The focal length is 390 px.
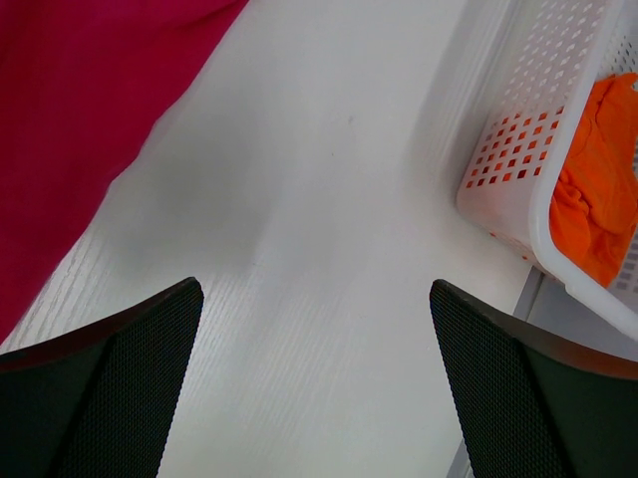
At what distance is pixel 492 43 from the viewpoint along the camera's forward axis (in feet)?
1.054

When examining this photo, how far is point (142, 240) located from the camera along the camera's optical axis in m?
0.224

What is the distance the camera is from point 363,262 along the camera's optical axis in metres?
0.289

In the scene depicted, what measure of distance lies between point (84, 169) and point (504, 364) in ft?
0.687

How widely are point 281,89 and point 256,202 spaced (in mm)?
75

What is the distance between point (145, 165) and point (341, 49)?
150 mm

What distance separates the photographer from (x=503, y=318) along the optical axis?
4.08 inches

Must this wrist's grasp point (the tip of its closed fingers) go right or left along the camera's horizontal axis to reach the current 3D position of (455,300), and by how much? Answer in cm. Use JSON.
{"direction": "right", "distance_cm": 4.6}

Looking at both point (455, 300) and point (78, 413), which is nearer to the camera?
point (78, 413)

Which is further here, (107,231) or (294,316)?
(294,316)

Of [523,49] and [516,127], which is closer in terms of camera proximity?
[516,127]

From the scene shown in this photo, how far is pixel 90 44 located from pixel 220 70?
6.8cm

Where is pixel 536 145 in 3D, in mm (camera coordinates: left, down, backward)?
(-135, -58, -242)

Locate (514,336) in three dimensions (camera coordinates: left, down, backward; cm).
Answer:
(-4.5, 2.3, -9.0)

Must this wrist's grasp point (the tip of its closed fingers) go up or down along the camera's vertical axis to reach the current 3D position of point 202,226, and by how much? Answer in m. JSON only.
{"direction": "up", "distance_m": 0.025}

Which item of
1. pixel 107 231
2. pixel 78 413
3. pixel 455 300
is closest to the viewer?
pixel 78 413

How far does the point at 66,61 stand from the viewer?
0.189m

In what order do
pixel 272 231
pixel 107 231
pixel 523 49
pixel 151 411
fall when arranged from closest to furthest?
pixel 151 411, pixel 107 231, pixel 272 231, pixel 523 49

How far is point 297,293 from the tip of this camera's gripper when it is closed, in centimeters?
12.2

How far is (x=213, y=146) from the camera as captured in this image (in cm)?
23.5

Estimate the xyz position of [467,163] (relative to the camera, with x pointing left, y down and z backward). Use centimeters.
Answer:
(-12.2, -6.2, -32.3)

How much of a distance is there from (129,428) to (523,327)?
0.100 metres

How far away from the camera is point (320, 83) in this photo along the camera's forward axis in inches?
10.24

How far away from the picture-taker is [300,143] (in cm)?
25.9

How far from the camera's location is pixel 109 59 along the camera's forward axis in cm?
19.8

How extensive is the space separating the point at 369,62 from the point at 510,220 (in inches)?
5.72

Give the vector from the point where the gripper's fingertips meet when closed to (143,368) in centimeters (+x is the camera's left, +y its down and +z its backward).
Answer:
(4.3, 1.6, 4.8)
